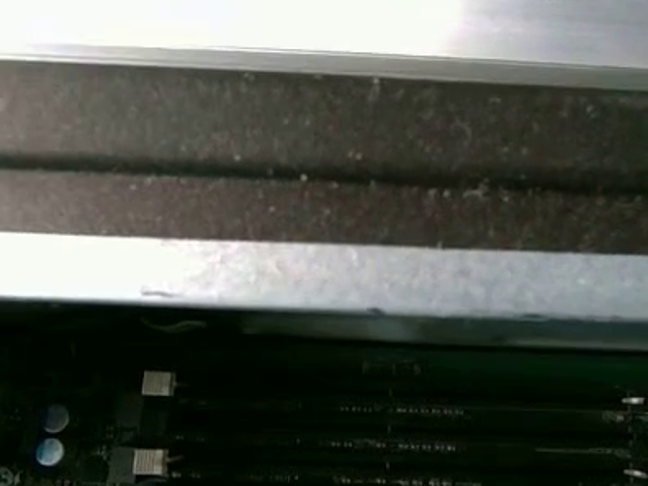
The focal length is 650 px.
i need the depth for the surface at [295, 362]
Answer in centimeters. Format: JSON
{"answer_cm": 19.5}
Distance of the surface at [103, 92] relative to the surface at [149, 373]? Answer in centimeters. Format: JSON
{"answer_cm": 13.8}
Please report the distance between the lens and the surface at [339, 424]. Answer in centimeters. Format: JSON
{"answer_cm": 18.8}
depth of the surface at [103, 92]
Answer in centimeters. Format: JSON
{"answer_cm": 5.2}
Can you estimate how far the surface at [295, 362] is from the surface at [82, 437]? Answer in centimeters. Format: JSON
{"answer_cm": 6.5}
I need to know which is nearer the camera, the surface at [459, 77] or the surface at [82, 437]. Format: JSON
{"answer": "surface at [82, 437]"}
What's the distance to the surface at [355, 64] from the camera position? Answer in centimeters. Format: JSON
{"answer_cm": 24.0}
Is the surface at [149, 373] nearer than 24 cm to the camera or not? Format: JSON
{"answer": true}
